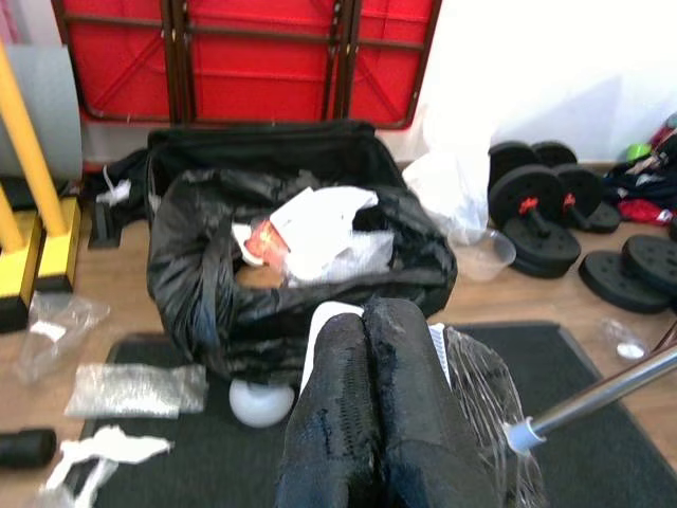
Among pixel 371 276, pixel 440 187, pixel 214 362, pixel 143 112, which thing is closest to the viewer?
pixel 214 362

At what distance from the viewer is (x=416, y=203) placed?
842 mm

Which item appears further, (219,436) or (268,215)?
(268,215)

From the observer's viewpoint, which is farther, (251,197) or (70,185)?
(70,185)

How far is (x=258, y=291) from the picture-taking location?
67.5cm

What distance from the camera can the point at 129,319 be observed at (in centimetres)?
85.1

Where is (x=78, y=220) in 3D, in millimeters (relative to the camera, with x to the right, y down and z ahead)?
(-633, -79, 1019)

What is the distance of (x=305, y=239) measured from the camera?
31.42 inches

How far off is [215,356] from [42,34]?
0.878 metres

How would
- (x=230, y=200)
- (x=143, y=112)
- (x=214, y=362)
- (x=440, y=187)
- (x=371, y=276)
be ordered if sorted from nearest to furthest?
(x=214, y=362) < (x=371, y=276) < (x=230, y=200) < (x=143, y=112) < (x=440, y=187)

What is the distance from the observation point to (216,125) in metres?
1.110

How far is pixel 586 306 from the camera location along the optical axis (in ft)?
3.472

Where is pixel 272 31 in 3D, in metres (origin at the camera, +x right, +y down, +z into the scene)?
(-0.168, -0.527, 1.010)

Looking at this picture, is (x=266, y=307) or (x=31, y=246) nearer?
(x=266, y=307)

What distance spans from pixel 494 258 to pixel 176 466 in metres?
0.873

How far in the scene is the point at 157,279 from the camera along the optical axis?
61.7cm

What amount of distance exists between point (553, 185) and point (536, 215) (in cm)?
10.6

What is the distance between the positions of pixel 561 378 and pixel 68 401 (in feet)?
2.982

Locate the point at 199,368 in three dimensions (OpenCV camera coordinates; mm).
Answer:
(-253, 202, 752)

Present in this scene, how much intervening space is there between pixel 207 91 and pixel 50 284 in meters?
0.566

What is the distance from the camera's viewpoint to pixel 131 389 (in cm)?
70.3

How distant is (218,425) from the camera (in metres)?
0.691

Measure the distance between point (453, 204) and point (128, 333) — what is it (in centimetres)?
85.1
